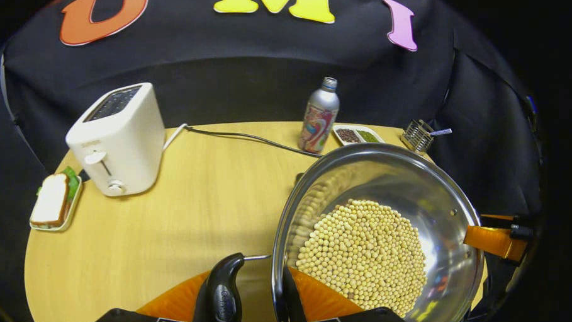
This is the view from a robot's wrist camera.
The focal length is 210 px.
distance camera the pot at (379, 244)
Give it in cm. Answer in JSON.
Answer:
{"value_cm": 20}
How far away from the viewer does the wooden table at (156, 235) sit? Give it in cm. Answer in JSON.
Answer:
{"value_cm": 24}
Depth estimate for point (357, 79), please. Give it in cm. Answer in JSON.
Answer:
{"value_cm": 64}
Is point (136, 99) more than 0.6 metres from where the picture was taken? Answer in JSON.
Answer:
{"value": false}
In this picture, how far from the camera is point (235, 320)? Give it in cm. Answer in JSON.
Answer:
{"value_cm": 8}
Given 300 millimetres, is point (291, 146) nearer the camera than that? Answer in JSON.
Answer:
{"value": false}
